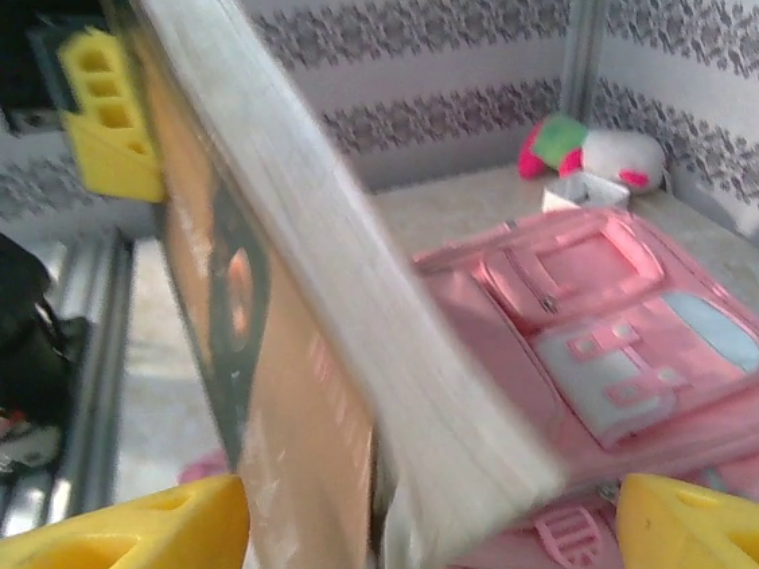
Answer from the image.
[request] How much higher or lower than the tool line is the book located at (404, 378), as seen by the wrist camera? Tell me briefly.
[reply] Target offset 23 mm up.
